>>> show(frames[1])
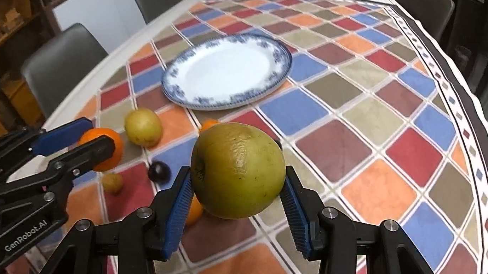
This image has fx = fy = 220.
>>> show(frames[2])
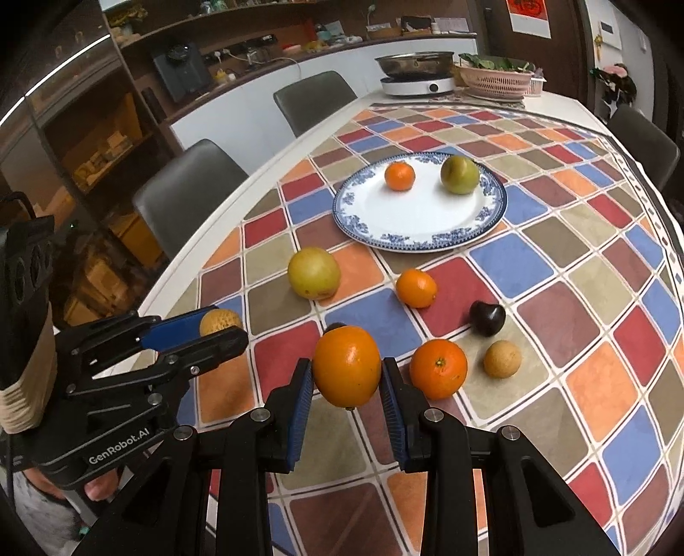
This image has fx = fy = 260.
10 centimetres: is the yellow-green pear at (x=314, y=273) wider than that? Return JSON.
{"result": false}
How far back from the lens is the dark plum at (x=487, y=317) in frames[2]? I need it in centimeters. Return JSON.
{"result_cm": 17.2}
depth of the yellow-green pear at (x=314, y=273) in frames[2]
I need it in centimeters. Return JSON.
{"result_cm": 22.4}
